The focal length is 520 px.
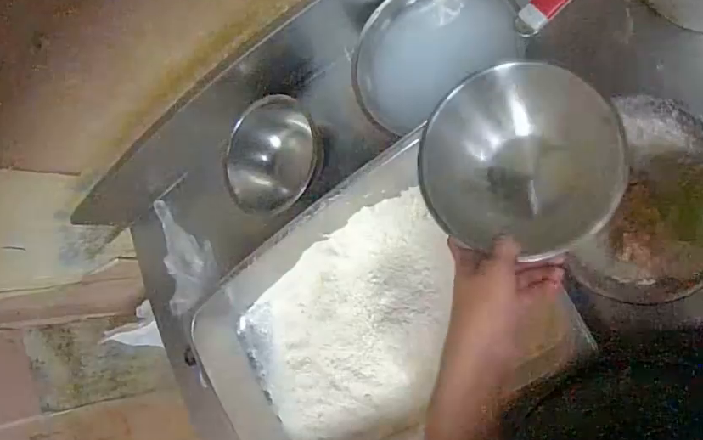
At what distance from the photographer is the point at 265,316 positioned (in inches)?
32.52

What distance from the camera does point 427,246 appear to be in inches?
27.10

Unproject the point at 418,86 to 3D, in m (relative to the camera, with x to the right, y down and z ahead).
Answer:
(0.078, -0.167, 0.637)

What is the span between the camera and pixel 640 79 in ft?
1.892

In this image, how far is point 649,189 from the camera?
0.502 metres

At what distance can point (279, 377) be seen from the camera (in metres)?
0.804

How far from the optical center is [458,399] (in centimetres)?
39.7

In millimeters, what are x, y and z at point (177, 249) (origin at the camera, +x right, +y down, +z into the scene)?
(-315, 44, 899)

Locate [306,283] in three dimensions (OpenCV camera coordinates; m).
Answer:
(-0.069, 0.093, 0.781)

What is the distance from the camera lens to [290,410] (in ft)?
2.604

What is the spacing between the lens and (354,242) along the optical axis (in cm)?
73.5

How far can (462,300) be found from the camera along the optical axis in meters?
0.422
